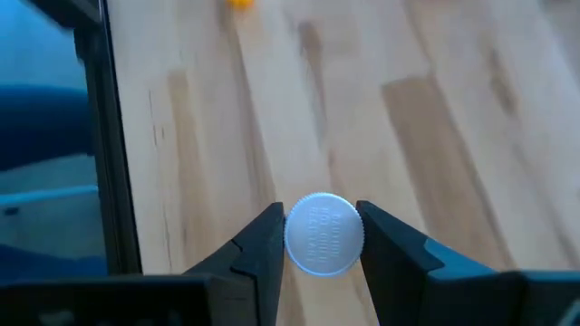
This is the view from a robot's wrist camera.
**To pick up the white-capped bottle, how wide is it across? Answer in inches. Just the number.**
1.0

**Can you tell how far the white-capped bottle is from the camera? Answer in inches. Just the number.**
3.5

